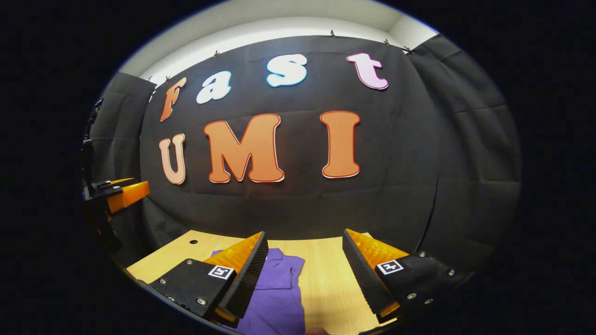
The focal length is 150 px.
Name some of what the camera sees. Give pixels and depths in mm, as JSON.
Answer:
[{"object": "tabletop", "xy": [193, 241], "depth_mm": 600}, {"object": "table", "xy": [325, 275], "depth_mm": 412}]

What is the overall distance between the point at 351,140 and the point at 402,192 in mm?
404

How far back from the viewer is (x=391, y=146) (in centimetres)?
57.6

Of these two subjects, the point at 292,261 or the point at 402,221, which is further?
the point at 402,221

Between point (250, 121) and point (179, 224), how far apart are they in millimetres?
881

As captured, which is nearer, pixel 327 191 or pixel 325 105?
pixel 325 105

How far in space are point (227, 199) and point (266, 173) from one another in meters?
0.256

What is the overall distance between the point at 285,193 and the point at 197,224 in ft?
2.010

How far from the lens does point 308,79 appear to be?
0.527m

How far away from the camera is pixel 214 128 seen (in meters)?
0.563

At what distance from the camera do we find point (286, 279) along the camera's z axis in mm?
388

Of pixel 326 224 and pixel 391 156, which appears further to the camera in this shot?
pixel 326 224

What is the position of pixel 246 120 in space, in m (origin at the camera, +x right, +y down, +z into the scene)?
(-0.217, -0.244, 0.560)

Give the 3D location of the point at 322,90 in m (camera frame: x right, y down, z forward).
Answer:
(0.101, -0.388, 0.534)

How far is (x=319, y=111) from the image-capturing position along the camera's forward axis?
55.3 cm

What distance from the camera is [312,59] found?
0.504 meters

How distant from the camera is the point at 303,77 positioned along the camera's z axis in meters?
0.526

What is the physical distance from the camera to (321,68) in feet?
1.681
